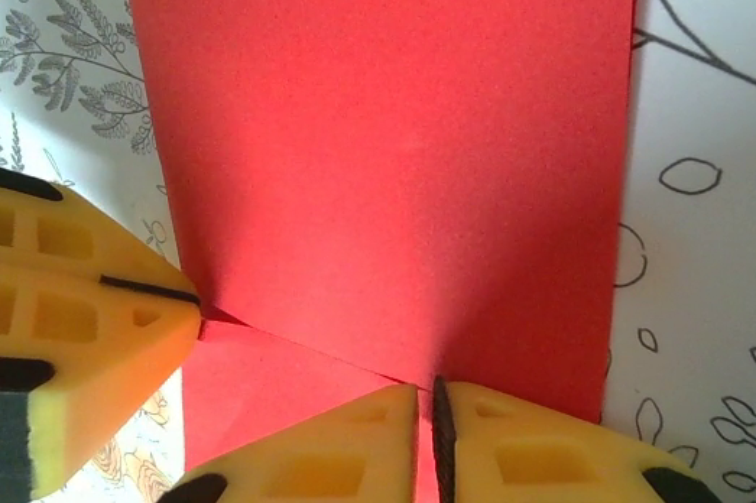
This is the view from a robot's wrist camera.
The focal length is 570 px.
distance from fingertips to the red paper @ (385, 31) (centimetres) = 6
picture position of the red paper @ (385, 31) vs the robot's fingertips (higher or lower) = higher
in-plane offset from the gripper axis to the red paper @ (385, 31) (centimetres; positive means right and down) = -1, -6
